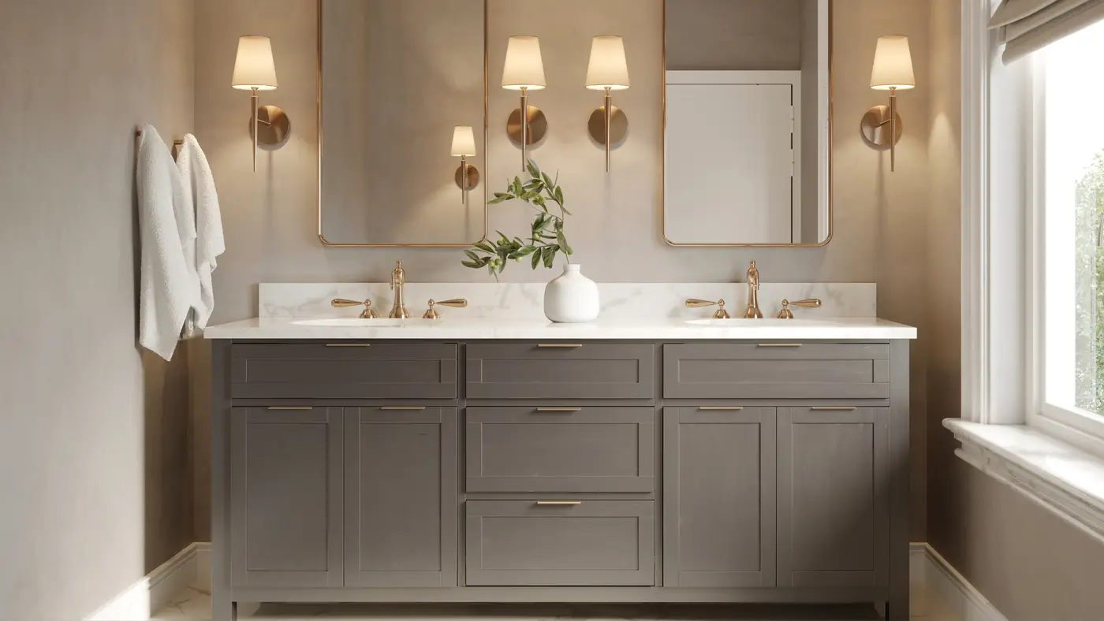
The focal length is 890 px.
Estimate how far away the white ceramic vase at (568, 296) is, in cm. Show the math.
Endpoints: (571, 263), (571, 323)
True size ≈ 18.4 cm
Size in pixels = 323 − 263 = 60 px
Depth = focal length × true size / size in pixels = 890 × 18.4 / 60 = 272.9 cm
